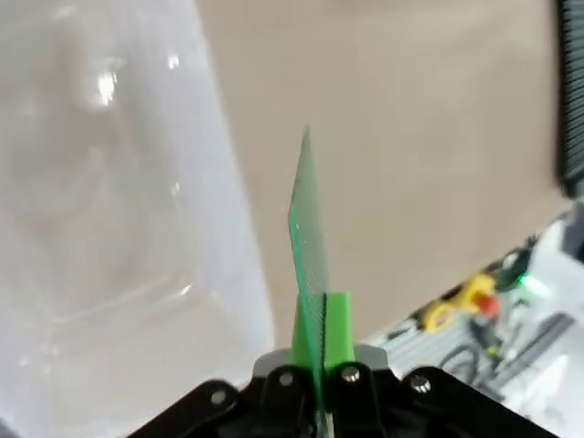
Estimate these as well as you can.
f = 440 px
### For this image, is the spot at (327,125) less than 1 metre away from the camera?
Yep

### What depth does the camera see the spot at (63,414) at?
Estimated at 37.0 centimetres.

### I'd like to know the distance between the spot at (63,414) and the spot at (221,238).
Estimated: 24.6 centimetres.

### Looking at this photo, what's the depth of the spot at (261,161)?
37.2 centimetres or so.

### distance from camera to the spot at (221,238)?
Roughly 38.1 centimetres.

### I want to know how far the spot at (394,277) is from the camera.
Depth: 51.6 centimetres.

